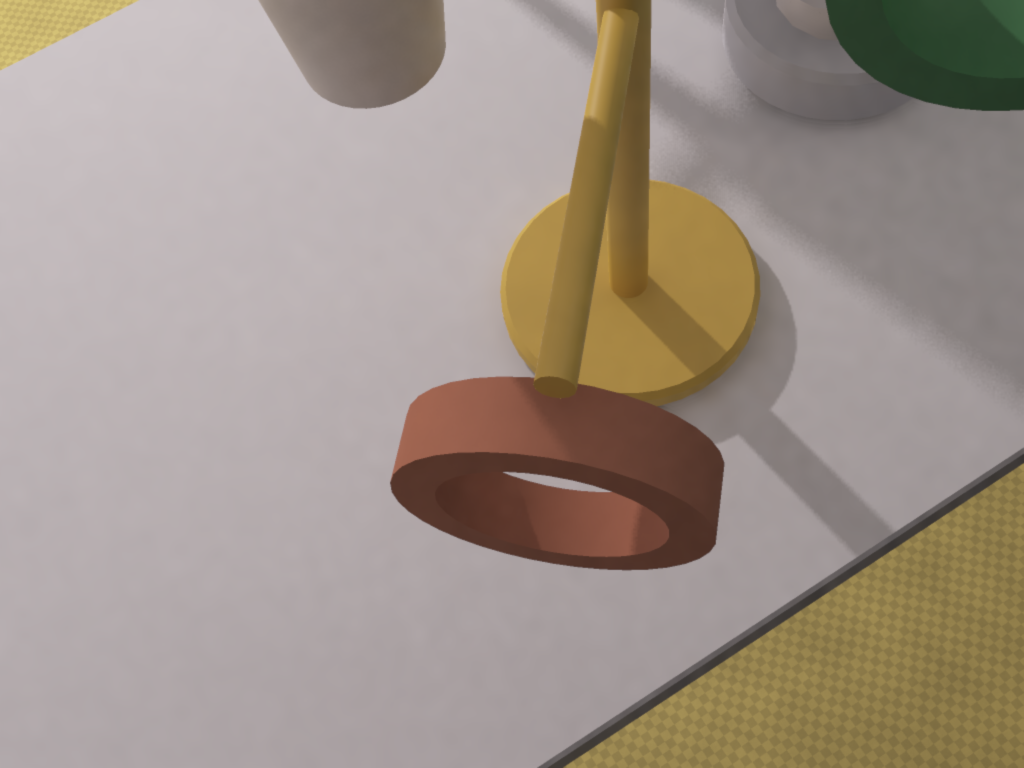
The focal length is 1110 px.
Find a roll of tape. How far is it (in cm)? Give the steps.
Position in the image: (562, 447)
Endpoints: (398, 449), (720, 495)
Span in pixels = √((720 − 398)² + (495 − 449)²) = 325 px
Physical span ≈ 9.9 cm
Depth = focal length × physical span / span in pixels = 1110 × 9.9 / 325 = 33.8 cm
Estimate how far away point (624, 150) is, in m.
0.43
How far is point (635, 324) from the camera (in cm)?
53.0
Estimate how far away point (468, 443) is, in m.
0.32
